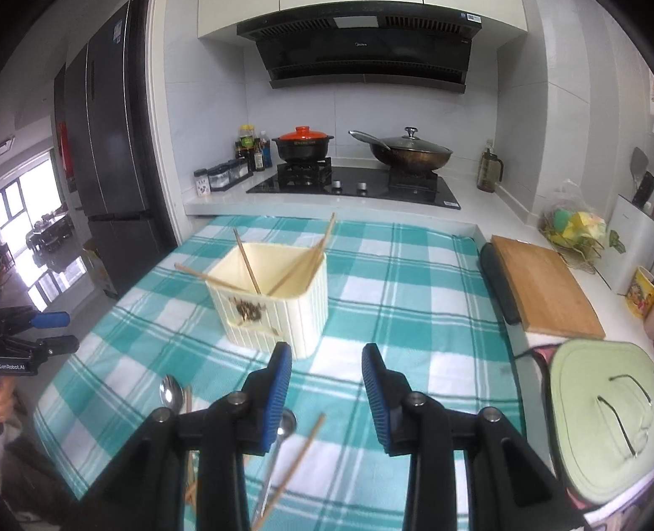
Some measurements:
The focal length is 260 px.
[request] Camera distance of point (203, 197)?
[reply] approx. 918 millimeters
[request] Along the viewing direction, how far away is point (332, 255)?
[reply] approx. 621 millimeters
[request] Tell me the distance from the viewpoint to point (399, 301).
[reply] approx. 476 millimeters
[request] Estimate the depth separation of point (272, 87) relative to point (296, 280).
[reply] approx. 641 millimeters
[request] What is the distance between the camera and point (123, 172)?
[reply] approx. 800 millimeters
[request] Looking at this photo, what's the depth of point (135, 167)?
[reply] approx. 772 millimeters
[request] Checking: how far is point (123, 172) from point (399, 301)?
[reply] approx. 1167 millimeters
